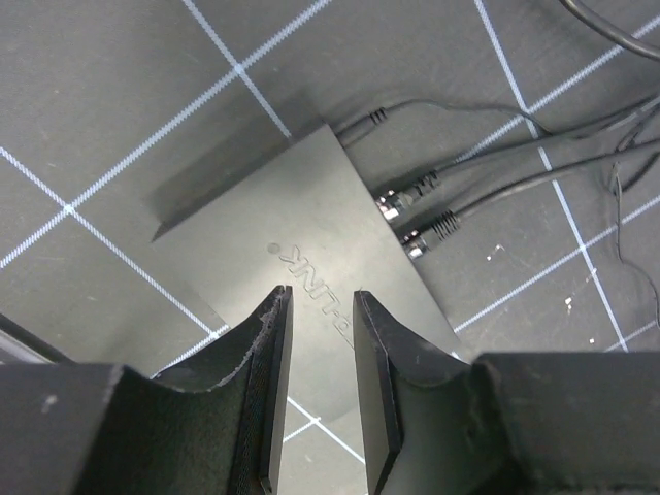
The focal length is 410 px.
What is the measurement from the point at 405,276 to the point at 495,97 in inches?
4.11

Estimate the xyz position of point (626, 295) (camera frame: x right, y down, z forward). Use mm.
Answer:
(210, 33, 285)

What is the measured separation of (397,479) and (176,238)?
0.15 meters

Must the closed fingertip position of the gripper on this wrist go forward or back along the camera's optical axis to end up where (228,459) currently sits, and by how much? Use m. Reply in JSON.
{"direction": "back", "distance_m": 0.088}

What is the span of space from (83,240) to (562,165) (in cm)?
26.6

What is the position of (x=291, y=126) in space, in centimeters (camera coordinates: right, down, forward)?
(-2.0, -6.1, 19.9)

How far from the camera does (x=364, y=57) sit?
0.625 feet

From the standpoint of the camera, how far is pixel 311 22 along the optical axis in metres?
0.18

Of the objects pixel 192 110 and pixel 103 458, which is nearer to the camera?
pixel 103 458

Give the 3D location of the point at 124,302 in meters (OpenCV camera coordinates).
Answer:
(-0.115, 0.030, 0.224)

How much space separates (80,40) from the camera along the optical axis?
0.555 feet

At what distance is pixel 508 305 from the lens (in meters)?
0.27

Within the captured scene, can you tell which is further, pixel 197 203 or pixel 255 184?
pixel 197 203

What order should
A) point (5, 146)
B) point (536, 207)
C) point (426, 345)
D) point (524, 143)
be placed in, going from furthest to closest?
point (536, 207) > point (524, 143) > point (5, 146) > point (426, 345)

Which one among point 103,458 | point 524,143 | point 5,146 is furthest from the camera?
point 524,143

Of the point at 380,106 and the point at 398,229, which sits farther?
the point at 398,229

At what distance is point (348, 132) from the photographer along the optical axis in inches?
7.99

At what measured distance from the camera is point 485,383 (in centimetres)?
3.5

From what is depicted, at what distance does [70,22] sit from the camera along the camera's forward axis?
166 millimetres

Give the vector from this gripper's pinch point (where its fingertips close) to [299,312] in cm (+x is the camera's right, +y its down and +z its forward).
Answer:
(-1.3, 1.5, 6.6)

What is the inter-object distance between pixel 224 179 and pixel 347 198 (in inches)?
2.50

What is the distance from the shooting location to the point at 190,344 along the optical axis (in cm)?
24.3

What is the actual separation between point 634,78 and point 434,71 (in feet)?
0.38

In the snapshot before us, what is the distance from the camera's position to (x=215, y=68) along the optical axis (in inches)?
7.17

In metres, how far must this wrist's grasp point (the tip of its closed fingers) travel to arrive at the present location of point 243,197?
0.07

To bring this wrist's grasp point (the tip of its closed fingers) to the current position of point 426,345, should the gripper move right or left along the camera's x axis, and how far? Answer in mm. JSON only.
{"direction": "right", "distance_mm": 25}

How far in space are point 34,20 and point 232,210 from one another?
0.11 meters
